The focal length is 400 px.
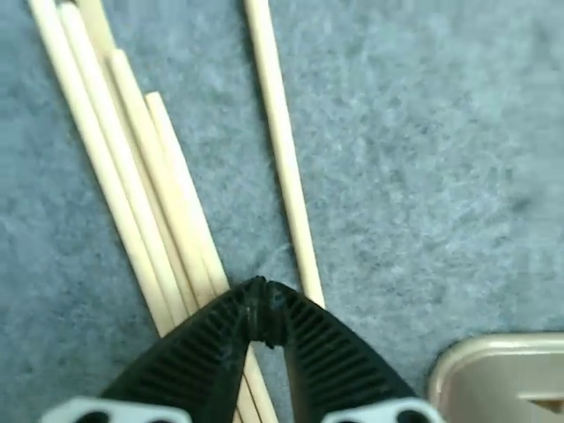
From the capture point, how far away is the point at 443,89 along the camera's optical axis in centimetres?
11.1

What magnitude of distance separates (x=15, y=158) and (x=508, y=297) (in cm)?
16.1

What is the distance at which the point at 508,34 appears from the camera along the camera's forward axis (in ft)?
0.350

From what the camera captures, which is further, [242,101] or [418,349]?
[418,349]

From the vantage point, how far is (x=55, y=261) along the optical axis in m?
0.125

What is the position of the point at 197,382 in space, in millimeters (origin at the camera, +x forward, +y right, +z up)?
(84, -20, -36)

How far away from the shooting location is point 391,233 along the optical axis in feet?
0.414

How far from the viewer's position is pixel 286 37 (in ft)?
0.346

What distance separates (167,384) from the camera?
0.082 m

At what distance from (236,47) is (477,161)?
0.252ft

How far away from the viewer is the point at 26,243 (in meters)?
0.123

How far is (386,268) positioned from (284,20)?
80 millimetres

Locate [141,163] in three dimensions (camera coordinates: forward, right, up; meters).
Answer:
(0.114, -0.043, 0.014)

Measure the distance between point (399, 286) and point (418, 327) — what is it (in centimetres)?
1.8

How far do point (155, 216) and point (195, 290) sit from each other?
0.089ft

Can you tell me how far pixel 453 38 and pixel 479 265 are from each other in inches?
2.80

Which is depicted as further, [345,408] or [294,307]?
[294,307]

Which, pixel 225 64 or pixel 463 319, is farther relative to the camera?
pixel 463 319

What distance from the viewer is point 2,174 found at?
0.381ft

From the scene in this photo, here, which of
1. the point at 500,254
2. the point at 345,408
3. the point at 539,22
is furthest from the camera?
the point at 500,254

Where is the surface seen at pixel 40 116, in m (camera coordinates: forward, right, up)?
(0.111, -0.070, 0.026)

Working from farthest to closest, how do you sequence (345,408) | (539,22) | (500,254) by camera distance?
(500,254), (539,22), (345,408)

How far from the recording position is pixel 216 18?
0.103 meters
